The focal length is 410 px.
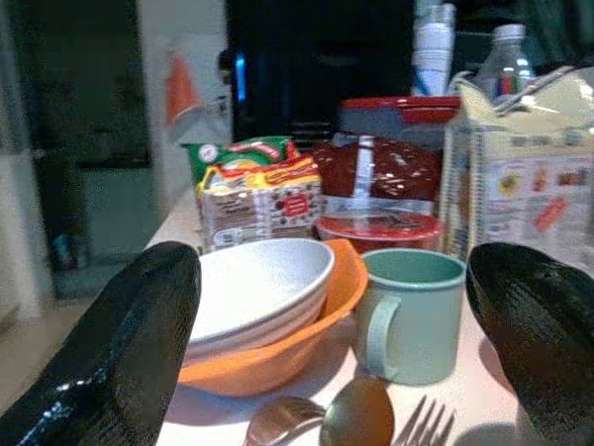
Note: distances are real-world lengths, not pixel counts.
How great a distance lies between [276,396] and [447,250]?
0.287 metres

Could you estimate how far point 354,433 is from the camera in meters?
0.222

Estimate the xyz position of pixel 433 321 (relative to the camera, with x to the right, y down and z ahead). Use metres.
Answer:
(0.093, 0.066, 0.275)

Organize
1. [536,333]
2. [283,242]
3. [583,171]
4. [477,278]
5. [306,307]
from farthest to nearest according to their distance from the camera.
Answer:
[583,171]
[283,242]
[306,307]
[477,278]
[536,333]

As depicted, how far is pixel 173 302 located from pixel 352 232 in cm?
31.8

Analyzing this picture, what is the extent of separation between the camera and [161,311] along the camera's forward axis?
7.5 cm

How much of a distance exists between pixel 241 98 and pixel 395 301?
0.460 metres

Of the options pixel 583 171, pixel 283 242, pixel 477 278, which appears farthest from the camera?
pixel 583 171

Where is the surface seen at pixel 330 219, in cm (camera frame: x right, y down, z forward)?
(3.7, -0.3, 44.3)

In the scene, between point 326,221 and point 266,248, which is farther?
point 326,221

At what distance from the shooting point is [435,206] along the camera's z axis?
0.486 m

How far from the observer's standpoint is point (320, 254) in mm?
307

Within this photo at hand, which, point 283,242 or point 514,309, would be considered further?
point 283,242

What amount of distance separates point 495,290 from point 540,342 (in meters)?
0.015

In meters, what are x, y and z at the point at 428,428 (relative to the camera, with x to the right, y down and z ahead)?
(0.077, 0.120, 0.235)

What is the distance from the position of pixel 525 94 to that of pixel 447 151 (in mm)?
114

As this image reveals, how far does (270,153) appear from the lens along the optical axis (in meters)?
0.574

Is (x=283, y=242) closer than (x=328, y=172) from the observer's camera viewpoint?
Yes

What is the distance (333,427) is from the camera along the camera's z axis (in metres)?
0.227

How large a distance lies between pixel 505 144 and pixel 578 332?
39.6 centimetres

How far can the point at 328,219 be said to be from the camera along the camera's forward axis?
0.444 metres

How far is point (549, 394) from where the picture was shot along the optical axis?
2.83 inches

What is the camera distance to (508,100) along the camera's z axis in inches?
18.58
